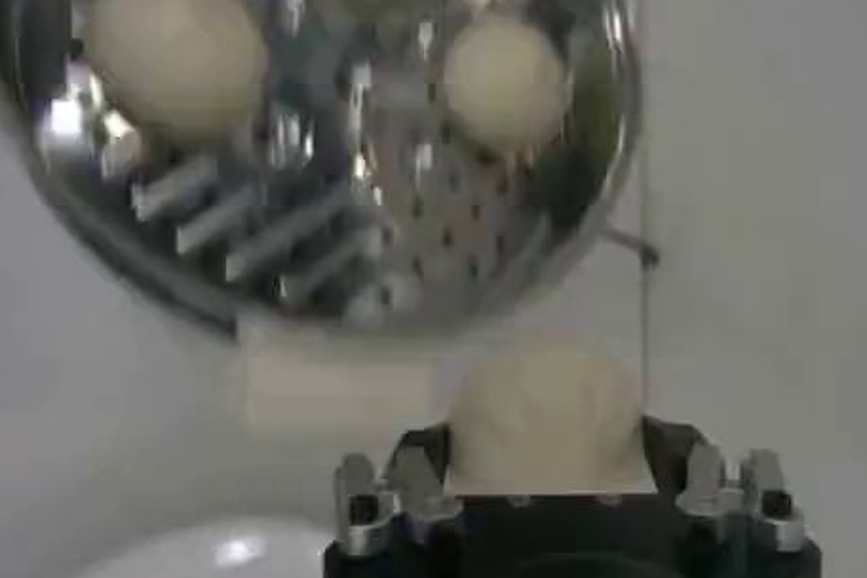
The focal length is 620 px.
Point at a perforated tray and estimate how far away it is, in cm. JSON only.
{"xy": [364, 217], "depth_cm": 33.0}
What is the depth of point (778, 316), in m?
0.64
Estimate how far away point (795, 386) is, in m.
0.63
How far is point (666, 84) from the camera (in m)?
0.62
